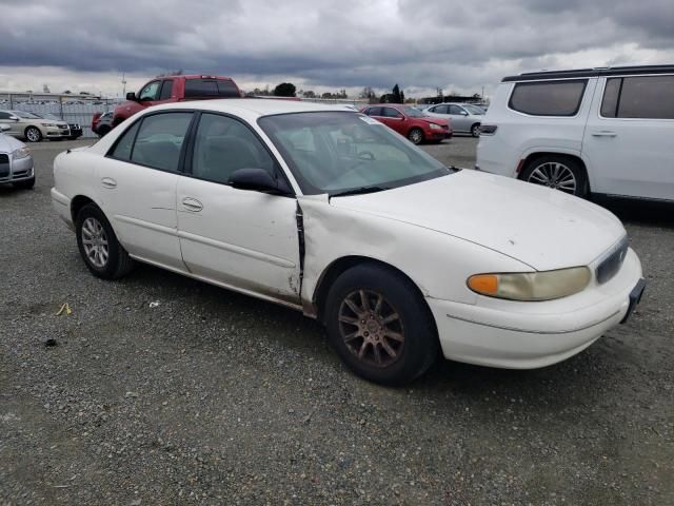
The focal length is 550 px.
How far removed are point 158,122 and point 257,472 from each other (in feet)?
9.42

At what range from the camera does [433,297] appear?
2740 millimetres

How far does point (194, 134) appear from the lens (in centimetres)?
392

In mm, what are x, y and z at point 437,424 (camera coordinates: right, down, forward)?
(507, 863, 2799)

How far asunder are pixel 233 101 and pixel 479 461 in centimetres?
297

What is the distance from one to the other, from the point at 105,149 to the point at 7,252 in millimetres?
2115

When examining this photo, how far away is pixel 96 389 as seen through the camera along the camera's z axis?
10.2 feet

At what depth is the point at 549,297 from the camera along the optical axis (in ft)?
8.55

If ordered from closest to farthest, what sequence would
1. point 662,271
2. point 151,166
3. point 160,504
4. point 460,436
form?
point 160,504 < point 460,436 < point 151,166 < point 662,271

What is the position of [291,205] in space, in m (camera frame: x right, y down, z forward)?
(-0.27, -0.28, 3.24)

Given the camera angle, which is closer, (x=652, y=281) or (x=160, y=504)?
(x=160, y=504)

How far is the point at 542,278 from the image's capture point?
2588 millimetres

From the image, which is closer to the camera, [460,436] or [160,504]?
[160,504]

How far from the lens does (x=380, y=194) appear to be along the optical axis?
3.25 metres

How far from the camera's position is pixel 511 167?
728 centimetres

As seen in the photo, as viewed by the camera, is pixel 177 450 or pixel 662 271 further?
pixel 662 271

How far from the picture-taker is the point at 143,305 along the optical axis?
429 centimetres

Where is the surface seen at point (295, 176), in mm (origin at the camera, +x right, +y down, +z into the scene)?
(-247, -454, 3299)

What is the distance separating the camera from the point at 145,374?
327 centimetres

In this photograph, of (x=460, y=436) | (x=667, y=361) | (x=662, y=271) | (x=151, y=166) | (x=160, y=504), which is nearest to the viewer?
(x=160, y=504)

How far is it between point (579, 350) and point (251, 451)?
1.67 m

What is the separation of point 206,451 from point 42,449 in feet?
2.53

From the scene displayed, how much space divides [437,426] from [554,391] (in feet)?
2.53
